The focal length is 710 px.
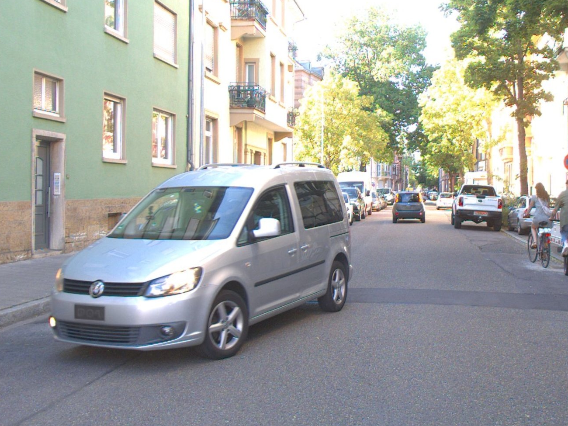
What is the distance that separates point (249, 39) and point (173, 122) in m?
9.26

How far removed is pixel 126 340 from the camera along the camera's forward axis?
6.42 meters

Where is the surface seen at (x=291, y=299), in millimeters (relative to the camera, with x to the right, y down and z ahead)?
(80, 896, 7745)

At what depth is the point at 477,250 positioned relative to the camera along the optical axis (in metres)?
18.7

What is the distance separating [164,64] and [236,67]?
8.57 metres

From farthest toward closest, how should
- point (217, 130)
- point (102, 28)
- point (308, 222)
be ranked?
1. point (217, 130)
2. point (102, 28)
3. point (308, 222)

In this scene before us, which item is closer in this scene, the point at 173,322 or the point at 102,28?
the point at 173,322

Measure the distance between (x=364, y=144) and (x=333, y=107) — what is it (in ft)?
13.2

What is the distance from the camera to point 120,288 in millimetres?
6357

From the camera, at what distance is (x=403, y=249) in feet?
61.2

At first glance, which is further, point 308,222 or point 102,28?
point 102,28

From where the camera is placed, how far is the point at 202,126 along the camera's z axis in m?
24.0

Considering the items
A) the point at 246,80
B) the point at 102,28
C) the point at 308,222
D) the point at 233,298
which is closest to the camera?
the point at 233,298

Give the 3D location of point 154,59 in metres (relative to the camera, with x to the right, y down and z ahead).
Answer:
(-3.67, -4.19, 20.32)

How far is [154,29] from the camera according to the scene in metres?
20.4

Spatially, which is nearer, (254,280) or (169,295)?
(169,295)

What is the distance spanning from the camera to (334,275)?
9.04 meters

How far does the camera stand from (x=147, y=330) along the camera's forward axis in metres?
6.33

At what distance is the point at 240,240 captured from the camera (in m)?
7.01

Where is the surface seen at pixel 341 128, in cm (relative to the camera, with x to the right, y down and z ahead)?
(483, -675, 5868)

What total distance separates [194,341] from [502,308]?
15.7 ft

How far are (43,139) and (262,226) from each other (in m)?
9.09

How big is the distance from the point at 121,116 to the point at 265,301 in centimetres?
1247
